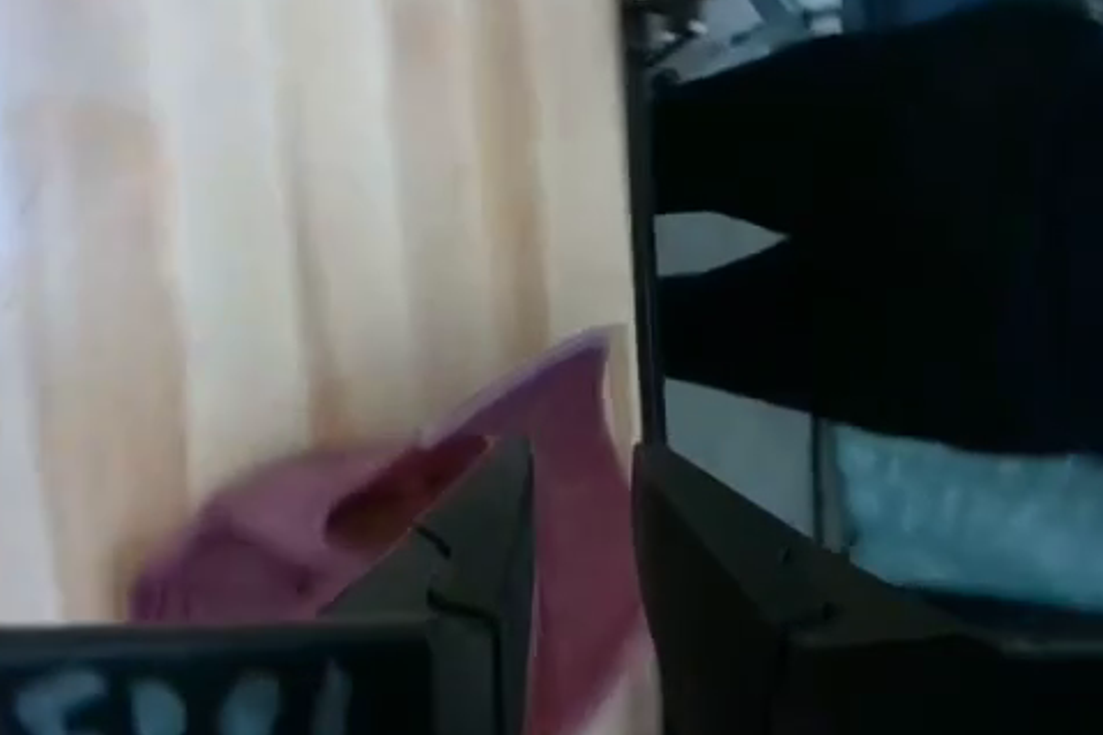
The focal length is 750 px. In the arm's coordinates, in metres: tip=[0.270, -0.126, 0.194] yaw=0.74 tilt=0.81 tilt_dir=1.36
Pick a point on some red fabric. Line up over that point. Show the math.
Red fabric: at (279, 579)
Where the gripper would land: (199, 434)
Error right in the picture ≈ 0.018 m
Error up in the picture ≈ -0.046 m
Picture right, in the arm's axes = (cos(yaw), sin(yaw)) = (cos(0.74), sin(0.74)) = (0.738, 0.674)
Picture up, in the arm's axes = (-sin(yaw), cos(yaw)) = (-0.674, 0.738)
Move = error right · picture right + error up · picture up = 0.018 · (0.738, 0.674) + (-0.046) · (-0.674, 0.738) = (0.044, -0.022) m
Goal = tip + move = (0.270, -0.126) + (0.044, -0.022) = (0.314, -0.148) m
Distance to move = √(0.044² + (-0.022)²) = 0.049 m
Lined up before the move (within 0.02 m)? 0.049 ≥ 0.02, so no
